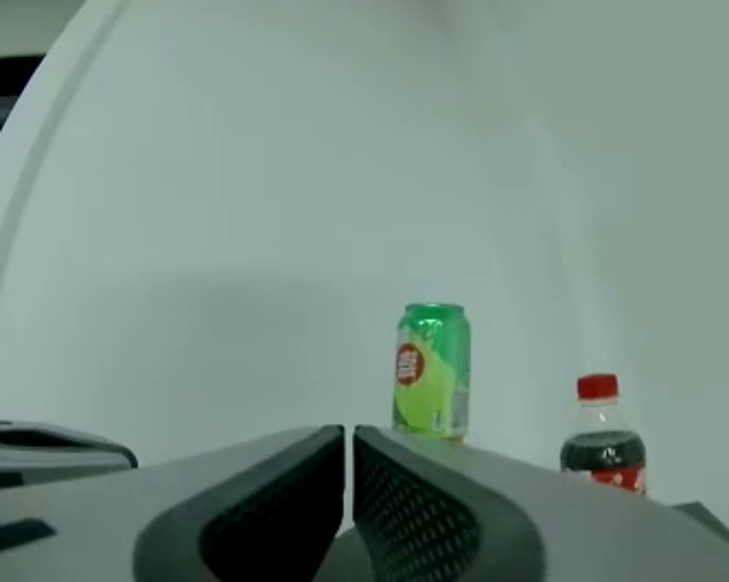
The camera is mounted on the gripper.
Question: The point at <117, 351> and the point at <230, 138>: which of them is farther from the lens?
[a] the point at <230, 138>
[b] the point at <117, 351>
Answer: a

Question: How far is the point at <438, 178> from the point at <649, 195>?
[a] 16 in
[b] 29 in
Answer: a

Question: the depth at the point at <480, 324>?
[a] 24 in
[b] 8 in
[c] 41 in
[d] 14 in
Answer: a

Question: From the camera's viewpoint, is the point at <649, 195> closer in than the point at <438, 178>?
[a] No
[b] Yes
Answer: b

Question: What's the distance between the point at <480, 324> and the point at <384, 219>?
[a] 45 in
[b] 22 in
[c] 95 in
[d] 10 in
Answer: d

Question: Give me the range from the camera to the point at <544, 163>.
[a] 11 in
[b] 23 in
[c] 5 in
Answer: b

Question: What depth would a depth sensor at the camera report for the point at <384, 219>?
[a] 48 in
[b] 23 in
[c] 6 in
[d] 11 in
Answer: b

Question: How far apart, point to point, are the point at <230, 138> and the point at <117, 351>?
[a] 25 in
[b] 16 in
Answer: b

